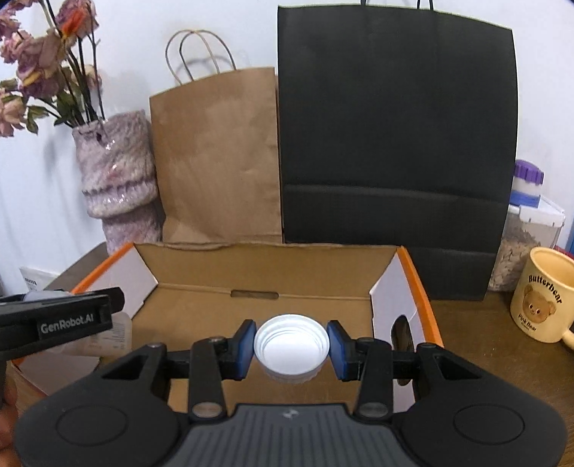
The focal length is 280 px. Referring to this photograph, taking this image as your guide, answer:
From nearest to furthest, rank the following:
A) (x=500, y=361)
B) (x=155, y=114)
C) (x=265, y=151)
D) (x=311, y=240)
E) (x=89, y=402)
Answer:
(x=89, y=402) < (x=500, y=361) < (x=311, y=240) < (x=265, y=151) < (x=155, y=114)

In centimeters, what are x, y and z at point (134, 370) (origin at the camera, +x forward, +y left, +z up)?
(7.1, 4.8, -4.1)

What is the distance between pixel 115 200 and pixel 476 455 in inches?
17.65

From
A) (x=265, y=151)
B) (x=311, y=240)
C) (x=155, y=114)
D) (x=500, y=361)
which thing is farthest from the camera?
(x=155, y=114)

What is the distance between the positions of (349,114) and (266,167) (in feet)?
0.423

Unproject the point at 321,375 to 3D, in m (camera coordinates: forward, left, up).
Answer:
(0.225, -0.030, -0.124)

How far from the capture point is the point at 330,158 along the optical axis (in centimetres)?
28.0

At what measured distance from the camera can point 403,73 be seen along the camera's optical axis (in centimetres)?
22.8

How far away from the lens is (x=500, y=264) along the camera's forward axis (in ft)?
0.926

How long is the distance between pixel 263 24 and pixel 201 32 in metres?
0.100

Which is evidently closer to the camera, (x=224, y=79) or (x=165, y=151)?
(x=224, y=79)

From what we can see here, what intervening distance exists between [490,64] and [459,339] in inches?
11.39

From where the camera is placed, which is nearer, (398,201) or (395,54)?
(395,54)

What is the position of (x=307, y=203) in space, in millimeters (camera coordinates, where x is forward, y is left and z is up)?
(304, -22, 32)

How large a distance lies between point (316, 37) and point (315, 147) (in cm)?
12.0

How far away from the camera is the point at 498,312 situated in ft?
0.872

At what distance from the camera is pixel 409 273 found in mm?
238

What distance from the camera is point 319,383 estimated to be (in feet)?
0.711

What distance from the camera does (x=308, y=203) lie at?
304 millimetres

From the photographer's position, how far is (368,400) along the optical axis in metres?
0.056

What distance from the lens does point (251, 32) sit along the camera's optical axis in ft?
1.094

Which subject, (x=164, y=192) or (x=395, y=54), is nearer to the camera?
(x=395, y=54)

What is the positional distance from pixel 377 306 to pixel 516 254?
7.96 inches
